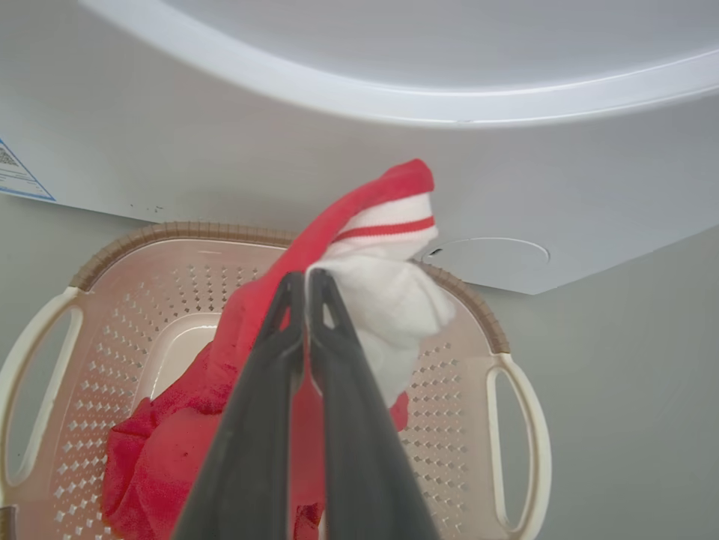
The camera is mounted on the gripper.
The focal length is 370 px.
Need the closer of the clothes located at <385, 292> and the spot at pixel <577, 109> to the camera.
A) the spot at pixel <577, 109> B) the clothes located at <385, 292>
B
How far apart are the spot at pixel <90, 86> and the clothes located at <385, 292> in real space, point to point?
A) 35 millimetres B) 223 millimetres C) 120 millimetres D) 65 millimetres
B
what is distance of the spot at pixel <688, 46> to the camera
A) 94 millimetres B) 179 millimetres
B
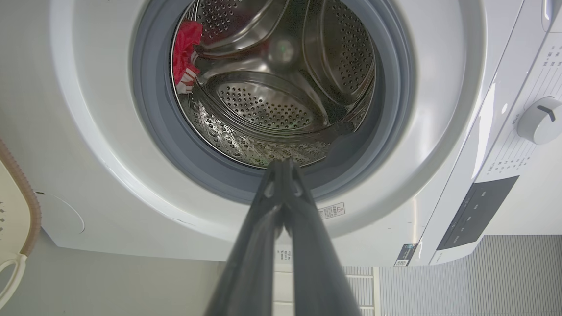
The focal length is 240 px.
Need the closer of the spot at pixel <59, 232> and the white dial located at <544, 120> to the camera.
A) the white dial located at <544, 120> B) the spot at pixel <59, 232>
A
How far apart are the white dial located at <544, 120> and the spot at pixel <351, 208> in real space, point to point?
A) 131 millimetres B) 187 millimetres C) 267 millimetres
C
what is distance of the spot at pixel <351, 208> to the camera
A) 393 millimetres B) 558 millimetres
A
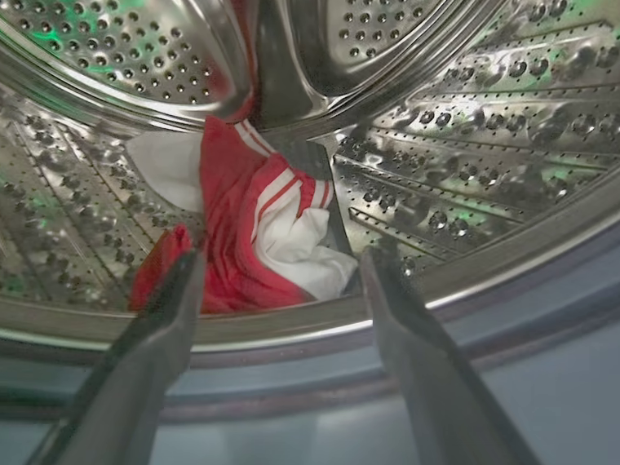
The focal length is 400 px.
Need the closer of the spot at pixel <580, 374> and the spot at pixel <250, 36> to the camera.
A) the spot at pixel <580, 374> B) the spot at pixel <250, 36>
A
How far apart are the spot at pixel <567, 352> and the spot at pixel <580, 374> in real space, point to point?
8 millimetres
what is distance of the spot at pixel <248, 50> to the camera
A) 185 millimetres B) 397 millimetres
B
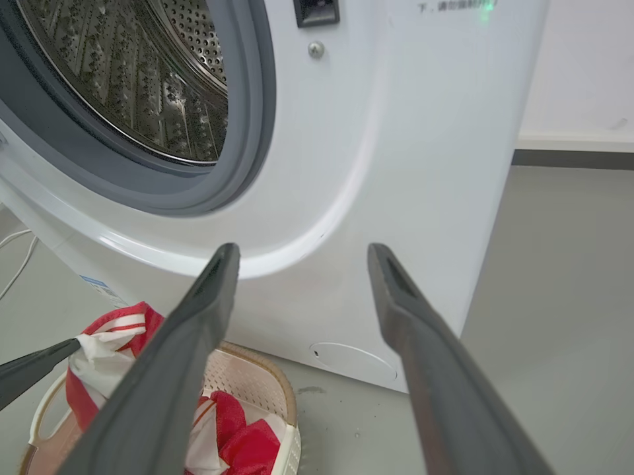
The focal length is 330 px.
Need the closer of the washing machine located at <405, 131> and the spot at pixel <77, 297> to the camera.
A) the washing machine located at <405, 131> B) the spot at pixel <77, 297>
A
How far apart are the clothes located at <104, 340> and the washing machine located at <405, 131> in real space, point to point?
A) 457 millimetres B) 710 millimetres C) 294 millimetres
C
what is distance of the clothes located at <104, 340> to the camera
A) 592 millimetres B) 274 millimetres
B
